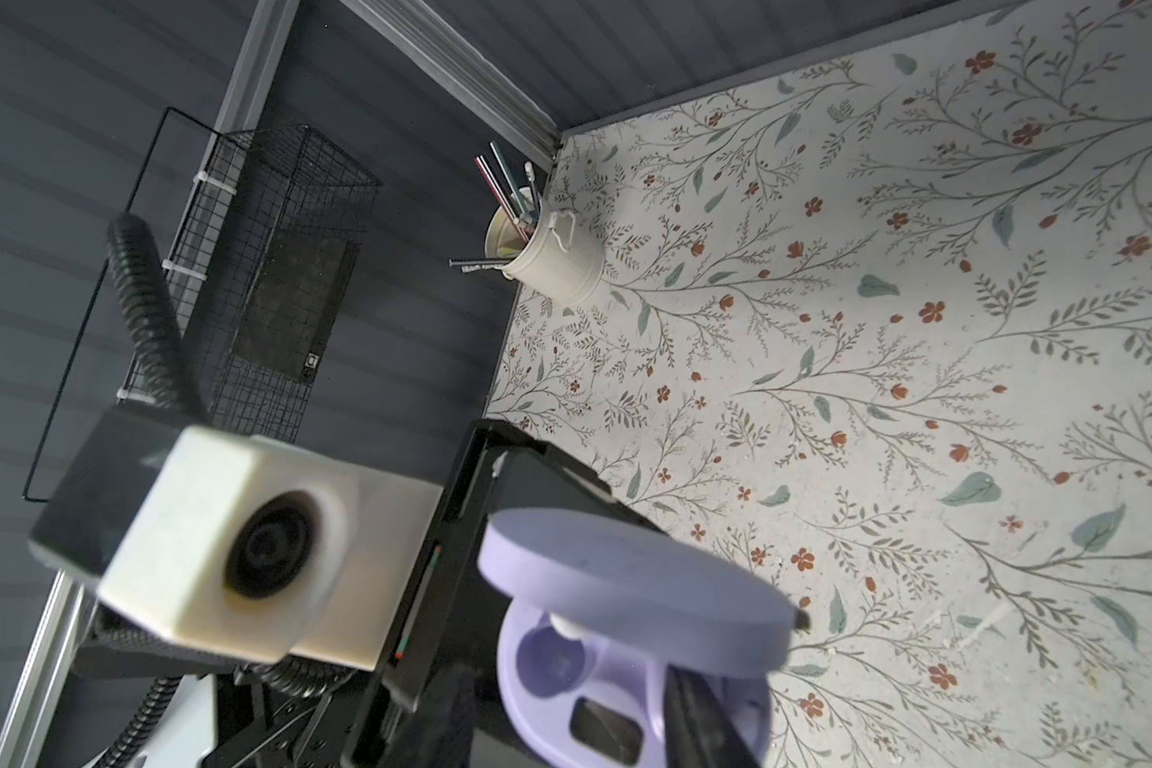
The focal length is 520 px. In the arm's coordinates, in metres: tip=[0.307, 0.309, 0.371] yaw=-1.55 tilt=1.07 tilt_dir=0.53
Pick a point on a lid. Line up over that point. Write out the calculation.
Lid: at (628, 582)
Going straight down, the gripper lands at: (620, 691)
Gap right in the picture ≈ 0.019 m
Gap up in the picture ≈ 0.017 m
Picture right, in the arm's axes = (cos(yaw), sin(yaw)) = (cos(-1.55), sin(-1.55)) = (0.021, -1.000)
Picture up, in the arm's axes = (-sin(yaw), cos(yaw)) = (1.000, 0.021)
Move = gap right * picture right + gap up * picture up = 0.019 * (0.021, -1.000) + 0.017 * (1.000, 0.021) = (0.017, -0.019) m
Goal = tip + move = (0.307, 0.309) + (0.017, -0.019) = (0.324, 0.290) m
Distance to move = sqrt(0.017^2 + (-0.019)^2) = 0.025 m
Lined up to begin with (within 0.02 m)? 0.025 >= 0.02, so no
